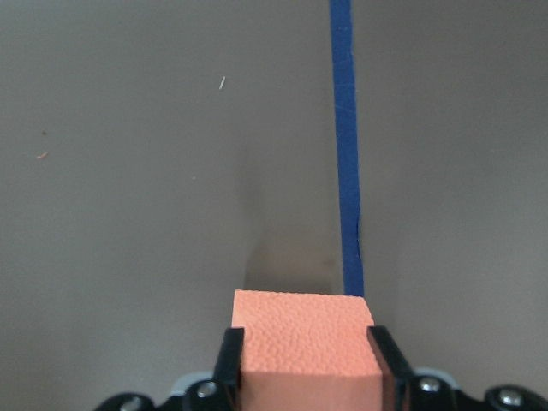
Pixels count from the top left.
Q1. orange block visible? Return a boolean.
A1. true

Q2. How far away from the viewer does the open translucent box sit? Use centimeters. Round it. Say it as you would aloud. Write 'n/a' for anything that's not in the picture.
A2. n/a

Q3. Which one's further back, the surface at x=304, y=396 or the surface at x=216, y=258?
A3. the surface at x=216, y=258

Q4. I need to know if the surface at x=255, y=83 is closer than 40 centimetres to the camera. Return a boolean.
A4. true

